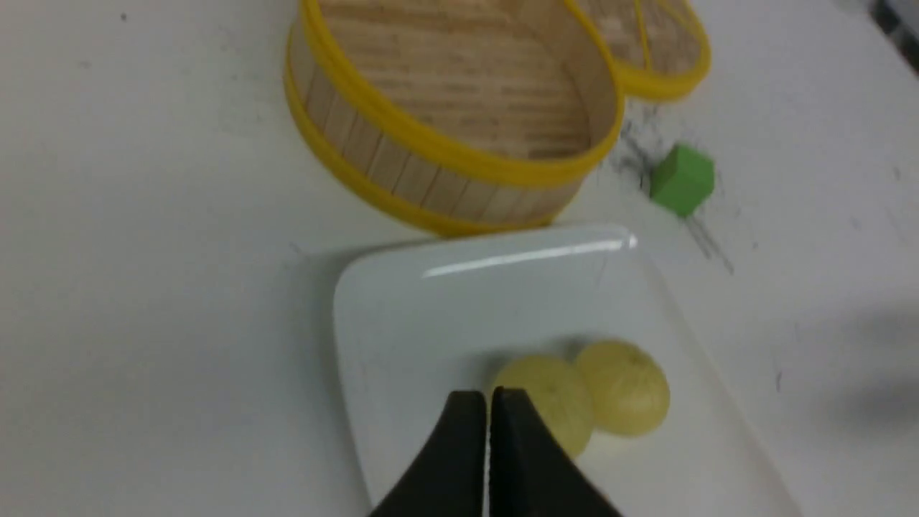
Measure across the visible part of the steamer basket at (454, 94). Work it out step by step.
Physical size ≈ 21.4 cm
Opposite edges: (294, 117), (621, 117)
Apparent size = 621 - 294 = 327 px
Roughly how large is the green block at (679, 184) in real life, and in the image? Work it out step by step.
Physical size ≈ 4.9 cm
Opposite edges: (662, 205), (705, 155)
Apparent size = sqrt((705 - 662)^2 + (205 - 155)^2) = 66 px
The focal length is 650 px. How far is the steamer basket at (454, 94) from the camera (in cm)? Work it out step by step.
Distance = focal length * physical size / apparent size = 650 * 21.4 / 327 = 42.5 cm
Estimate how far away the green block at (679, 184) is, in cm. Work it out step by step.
Distance = focal length * physical size / apparent size = 650 * 4.9 / 66 = 48.3 cm
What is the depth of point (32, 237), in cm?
30.4
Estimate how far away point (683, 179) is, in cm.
49.5
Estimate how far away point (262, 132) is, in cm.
39.6
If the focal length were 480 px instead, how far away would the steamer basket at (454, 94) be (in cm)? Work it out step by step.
Distance = focal length * physical size / apparent size = 480 * 21.4 / 327 = 31.4 cm
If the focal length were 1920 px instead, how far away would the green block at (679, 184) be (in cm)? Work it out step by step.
Distance = focal length * physical size / apparent size = 1920 * 4.9 / 66 = 142.5 cm
